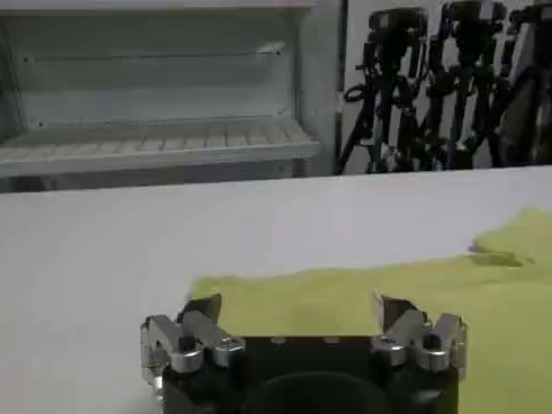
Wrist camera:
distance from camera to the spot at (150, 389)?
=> 22.7 cm
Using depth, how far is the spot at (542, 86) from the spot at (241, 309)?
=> 132.9 cm
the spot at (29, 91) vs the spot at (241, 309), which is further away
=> The spot at (29, 91)
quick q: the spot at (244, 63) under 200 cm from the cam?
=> Yes
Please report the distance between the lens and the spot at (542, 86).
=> 117.9 cm
